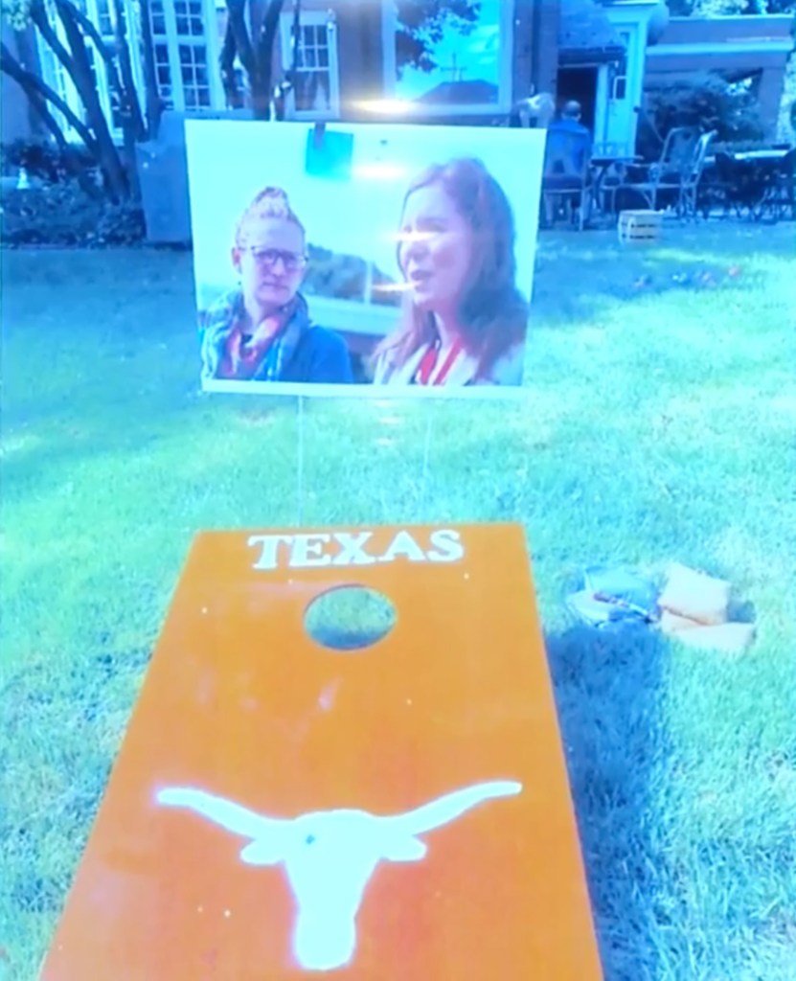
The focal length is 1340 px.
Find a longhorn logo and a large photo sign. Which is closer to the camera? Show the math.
Longhorn logo: pixel (333, 856), depth ≈ 175.9 cm
Large photo sign: pixel (362, 255), depth ≈ 242.2 cm
Comparison: 175.9 < 242.2
Answer: longhorn logo
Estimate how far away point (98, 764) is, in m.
2.37
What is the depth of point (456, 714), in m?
1.93
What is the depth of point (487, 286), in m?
2.42
